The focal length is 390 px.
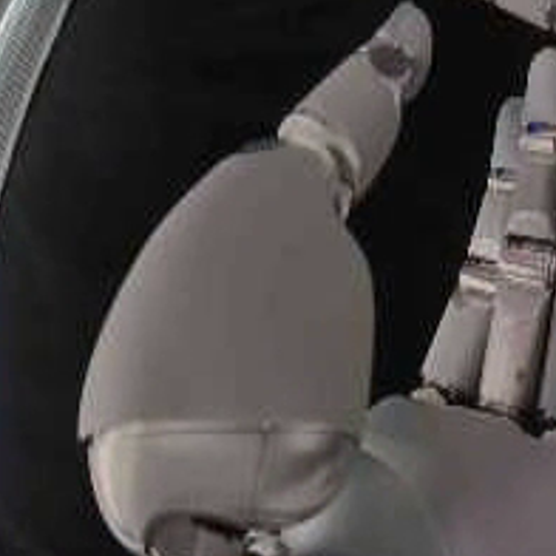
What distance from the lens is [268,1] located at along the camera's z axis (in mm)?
848

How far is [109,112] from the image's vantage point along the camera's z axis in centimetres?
109.8

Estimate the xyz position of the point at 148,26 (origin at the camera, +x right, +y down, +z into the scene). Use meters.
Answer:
(-0.444, -0.598, 1.109)

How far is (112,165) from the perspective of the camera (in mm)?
1017

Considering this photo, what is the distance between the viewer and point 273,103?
767mm

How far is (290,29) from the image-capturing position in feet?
2.577

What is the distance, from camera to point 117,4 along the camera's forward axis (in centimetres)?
127.5

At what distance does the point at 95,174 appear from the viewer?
3.439 feet

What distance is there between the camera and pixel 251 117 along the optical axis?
0.794 metres

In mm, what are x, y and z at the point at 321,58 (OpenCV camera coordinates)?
(76, -352, 721)

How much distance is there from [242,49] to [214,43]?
11.2cm

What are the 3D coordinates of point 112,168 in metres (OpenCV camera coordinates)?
(-0.459, -0.213, 1.013)

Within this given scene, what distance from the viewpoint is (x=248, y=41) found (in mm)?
851
